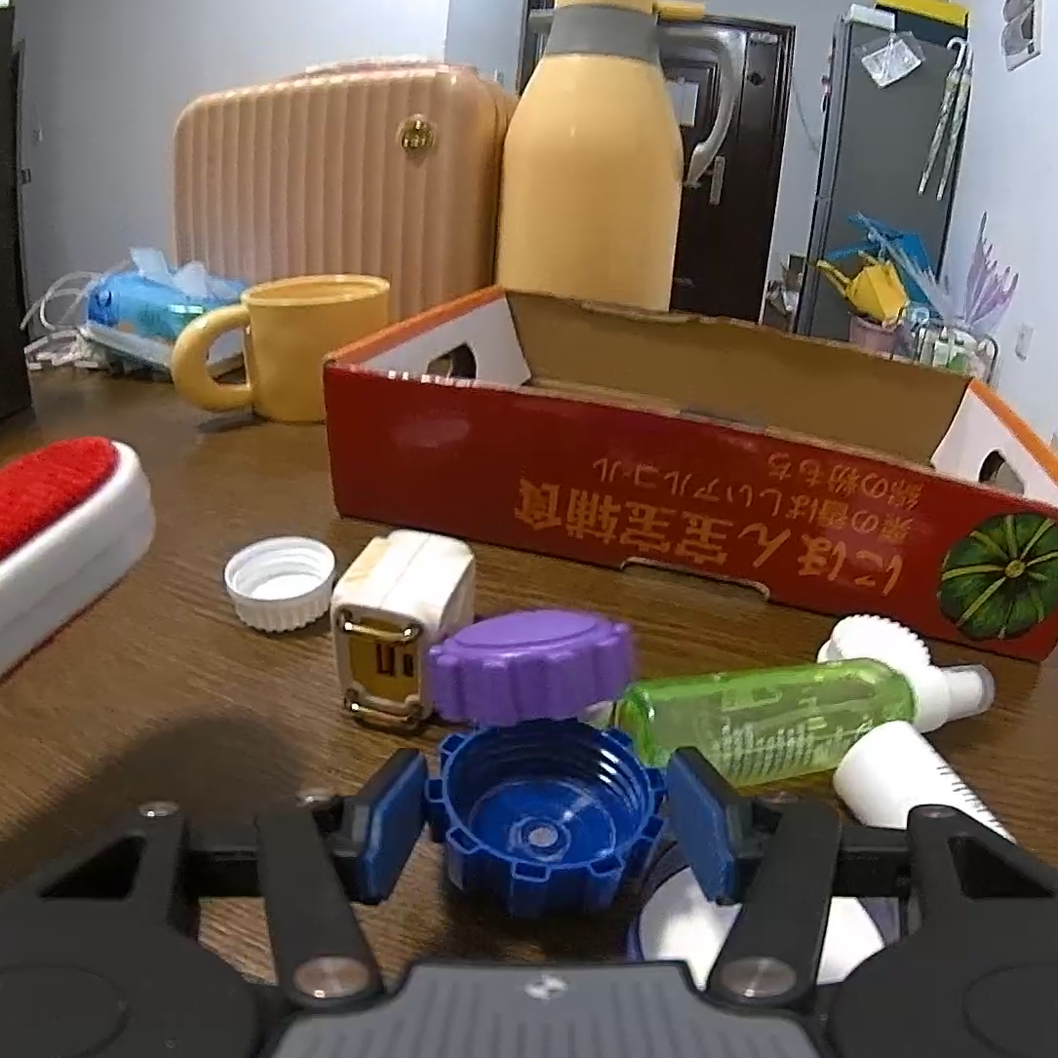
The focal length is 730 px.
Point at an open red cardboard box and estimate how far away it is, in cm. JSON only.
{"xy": [703, 495], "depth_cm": 26.4}
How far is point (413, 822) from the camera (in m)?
0.125
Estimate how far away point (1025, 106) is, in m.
1.410
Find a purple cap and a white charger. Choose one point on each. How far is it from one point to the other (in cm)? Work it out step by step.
Purple cap: at (532, 666), depth ≈ 14.9 cm
White charger: at (401, 612), depth ≈ 19.4 cm
Difference in the image plane ≈ 3.8 cm
Depth difference = 19.4 - 14.9 = 4.5 cm
Distance = sqrt(difference in the image plane^2 + depth difference^2) = sqrt(3.8^2 + 4.5^2) = 5.9 cm
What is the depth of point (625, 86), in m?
0.426
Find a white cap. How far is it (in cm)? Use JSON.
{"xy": [281, 583], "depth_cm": 24.9}
